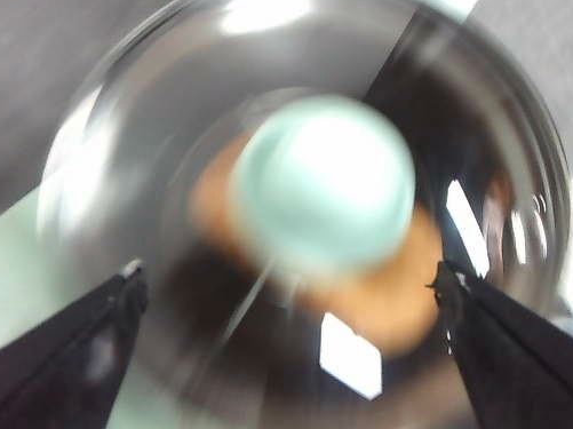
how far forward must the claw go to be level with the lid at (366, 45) about 9.4 centimetres
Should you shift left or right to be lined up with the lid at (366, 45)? right
